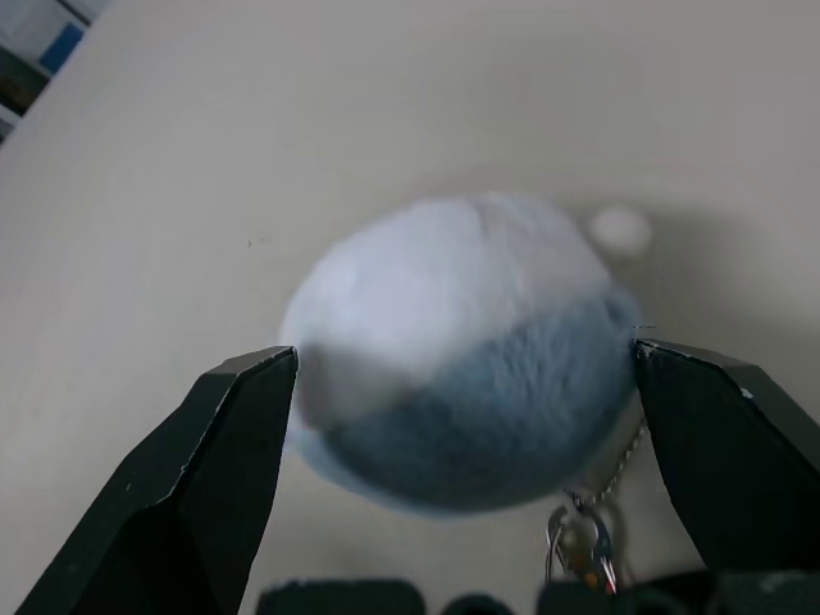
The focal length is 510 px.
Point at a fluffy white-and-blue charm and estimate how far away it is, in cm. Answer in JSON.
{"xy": [459, 333], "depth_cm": 8.5}
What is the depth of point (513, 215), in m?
0.098
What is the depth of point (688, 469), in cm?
8.2
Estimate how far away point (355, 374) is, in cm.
9.3
